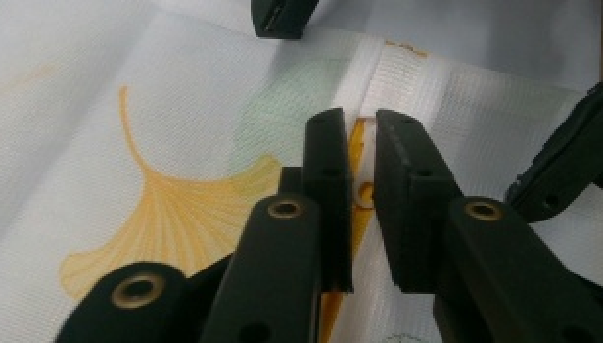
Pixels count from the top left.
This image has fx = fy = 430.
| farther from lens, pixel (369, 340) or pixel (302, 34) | Pixel (302, 34). |
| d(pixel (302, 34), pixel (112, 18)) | 59 mm. |
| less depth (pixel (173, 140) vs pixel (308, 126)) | Pixel (308, 126). |
